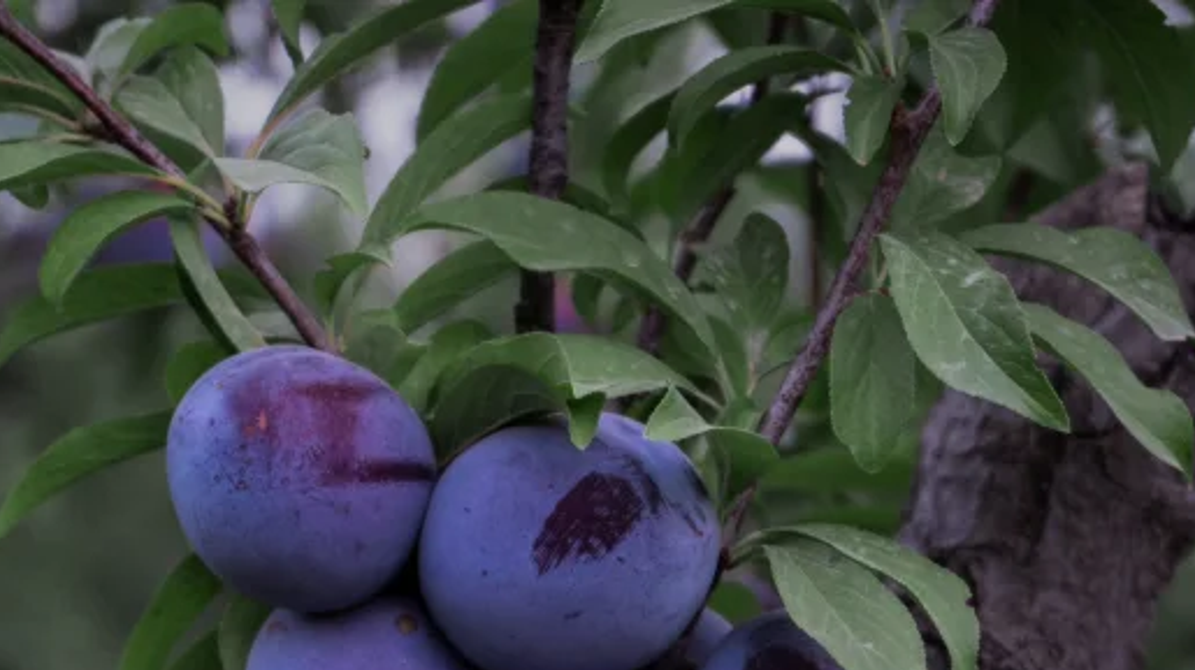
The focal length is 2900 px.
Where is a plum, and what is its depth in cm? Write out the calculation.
Position in the image: (567, 552)
Edge pixels: (421, 576), (718, 527)
Size in the image = sqrt((718 - 421)^2 + (576 - 527)^2) = 301 px
Real size: about 5.1 cm
Depth = focal length * real size / size in the image = 2900 * 5.1 / 301 = 49.1 cm
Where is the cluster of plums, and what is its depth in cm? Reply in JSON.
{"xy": [527, 666], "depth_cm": 49.7}
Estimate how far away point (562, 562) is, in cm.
48.4
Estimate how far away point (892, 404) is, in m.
0.500
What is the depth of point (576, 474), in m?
0.491
